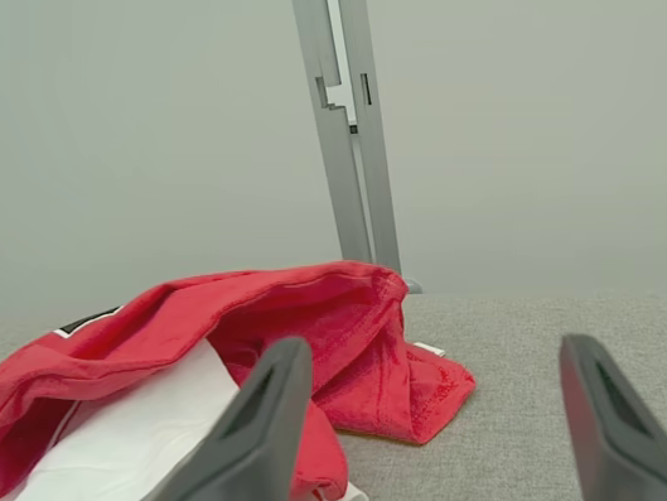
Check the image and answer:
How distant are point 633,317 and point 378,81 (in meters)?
0.439

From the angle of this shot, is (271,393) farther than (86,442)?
No

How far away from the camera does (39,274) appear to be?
0.956 m

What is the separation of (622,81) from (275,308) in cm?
52.4

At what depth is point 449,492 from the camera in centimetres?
27.0

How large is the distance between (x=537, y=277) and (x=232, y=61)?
0.454 meters

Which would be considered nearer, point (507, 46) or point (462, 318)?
point (462, 318)

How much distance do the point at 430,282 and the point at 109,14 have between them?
502 millimetres

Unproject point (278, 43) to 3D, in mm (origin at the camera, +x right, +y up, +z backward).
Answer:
(-62, 236, -749)

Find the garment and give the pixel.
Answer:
(148,410)

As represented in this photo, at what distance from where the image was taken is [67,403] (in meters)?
0.295

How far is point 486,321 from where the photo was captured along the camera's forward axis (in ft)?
1.386

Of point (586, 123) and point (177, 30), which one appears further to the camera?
point (177, 30)

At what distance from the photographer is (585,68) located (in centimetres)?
66.7

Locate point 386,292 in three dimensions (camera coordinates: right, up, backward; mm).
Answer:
(29, -23, -342)

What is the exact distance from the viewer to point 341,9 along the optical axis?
2.359ft

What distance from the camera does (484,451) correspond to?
29.1 cm

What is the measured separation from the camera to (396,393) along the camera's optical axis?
1.050 ft
